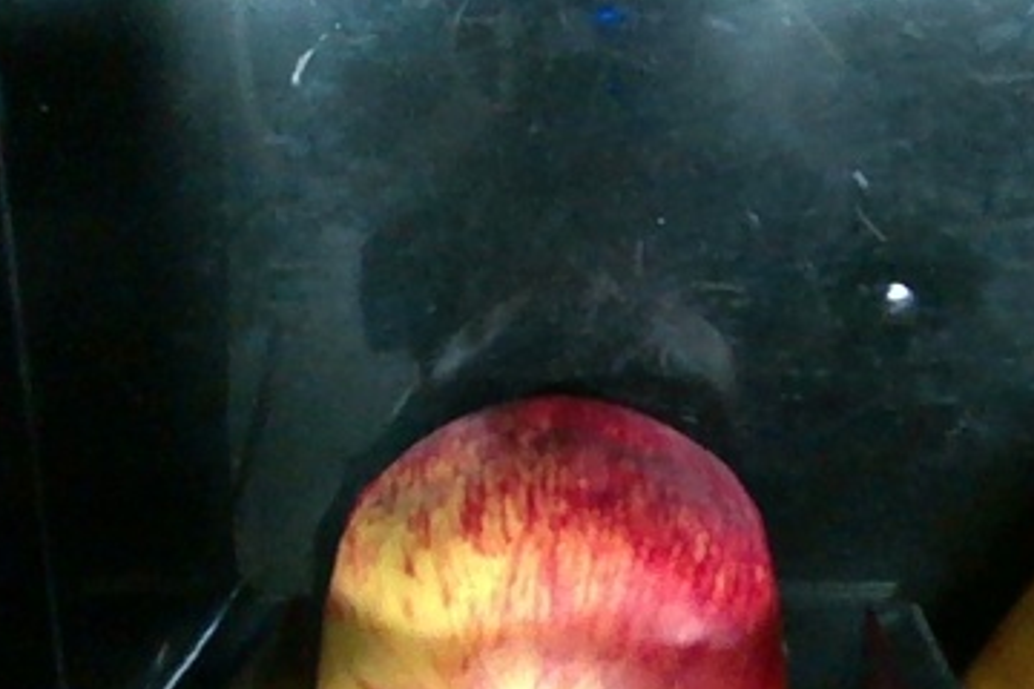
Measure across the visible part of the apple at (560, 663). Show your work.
Real span ≈ 5.7 cm
Edge pixels: (320, 663), (785, 663)
Span in pixels = 785 − 320 = 465 px
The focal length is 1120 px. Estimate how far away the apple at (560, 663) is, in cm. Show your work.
Depth = focal length × real span ÷ span in pixels = 1120 × 5.7 ÷ 465 = 13.7 cm
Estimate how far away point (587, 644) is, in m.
0.125
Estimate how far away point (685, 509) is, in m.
0.144
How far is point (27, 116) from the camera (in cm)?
17.8
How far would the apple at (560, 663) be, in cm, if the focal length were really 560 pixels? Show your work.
Depth = focal length × real span ÷ span in pixels = 560 × 5.7 ÷ 465 = 6.9 cm
